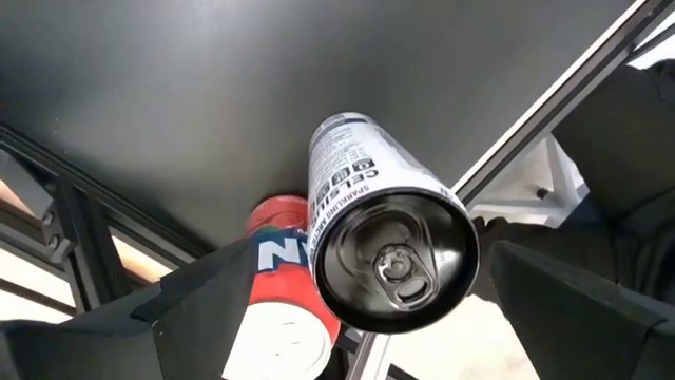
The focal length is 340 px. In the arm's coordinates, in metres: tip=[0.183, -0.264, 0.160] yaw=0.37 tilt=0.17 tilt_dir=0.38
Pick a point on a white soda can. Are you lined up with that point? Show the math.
White soda can: at (394, 239)
Where the gripper would land: (368, 245)
Offset right in the image ≈ 0.009 m
Offset up in the image ≈ 0.001 m
Image right, in the arm's axes = (cos(yaw), sin(yaw)) = (cos(0.37), sin(0.37)) = (0.932, 0.362)
Image up, in the arm's axes = (-sin(yaw), cos(yaw)) = (-0.362, 0.932)
Move = offset right · image right + offset up · image up = 0.009 · (0.932, 0.362) + 0.001 · (-0.362, 0.932) = (0.008, 0.004) m
New position = tip + move = (0.183, -0.264) + (0.008, 0.004) = (0.191, -0.260) m
Distance to move = √(0.008² + 0.004²) = 0.009 m
Lined up (within 0.02 m)? 0.009 < 0.02, so yes
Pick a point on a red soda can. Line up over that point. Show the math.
Red soda can: at (289, 330)
Where the gripper would land: (368, 245)
Offset right in the image ≈ -0.029 m
Offset up in the image ≈ -0.060 m
Image right, in the arm's axes = (cos(yaw), sin(yaw)) = (cos(0.37), sin(0.37)) = (0.932, 0.362)
Image up, in the arm's axes = (-sin(yaw), cos(yaw)) = (-0.362, 0.932)
Move = offset right · image right + offset up · image up = -0.029 · (0.932, 0.362) + (-0.060) · (-0.362, 0.932) = (-0.005, -0.066) m
New position = tip + move = (0.183, -0.264) + (-0.005, -0.066) = (0.178, -0.330) m
Distance to move = √((-0.005)² + (-0.066)²) = 0.066 m
Lined up already (within 0.02 m)? 0.066 ≥ 0.02, so no
